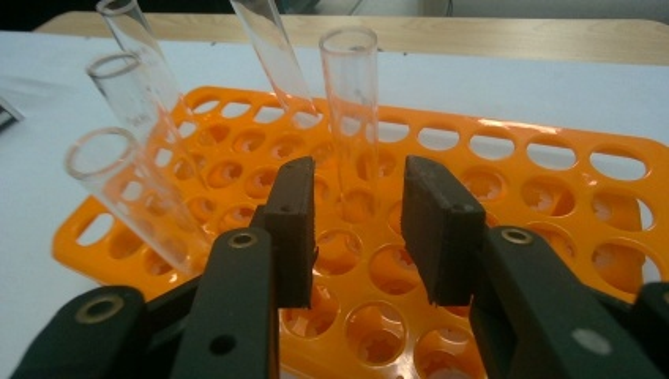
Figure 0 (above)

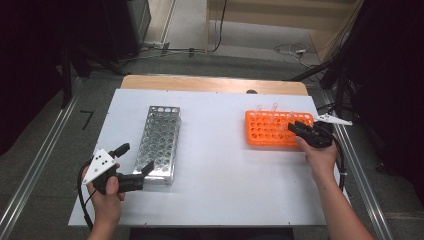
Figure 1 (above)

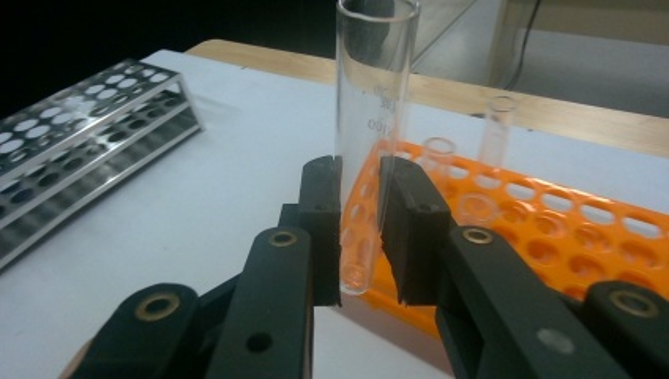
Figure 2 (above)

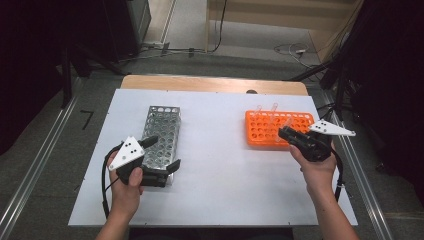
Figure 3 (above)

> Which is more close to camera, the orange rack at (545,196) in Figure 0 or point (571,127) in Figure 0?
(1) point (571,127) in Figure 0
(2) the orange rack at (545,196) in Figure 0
(2)
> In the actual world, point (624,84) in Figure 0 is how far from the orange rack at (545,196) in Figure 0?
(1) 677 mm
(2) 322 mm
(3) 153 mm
(3)
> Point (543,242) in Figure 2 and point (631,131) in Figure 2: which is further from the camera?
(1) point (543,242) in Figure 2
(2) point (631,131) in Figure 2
(2)
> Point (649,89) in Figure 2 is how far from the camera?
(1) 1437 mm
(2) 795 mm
(1)
